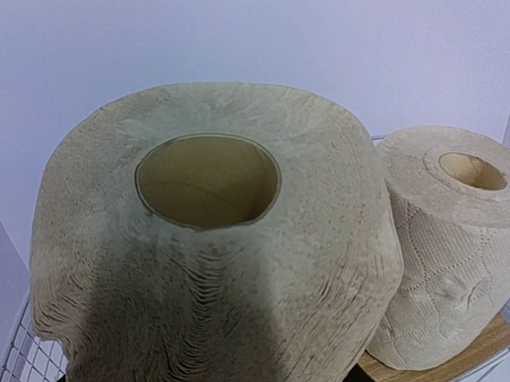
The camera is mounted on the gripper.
Input: Distance of the roll located at <451, 179> from the gripper fingertips?
Output: roughly 121mm
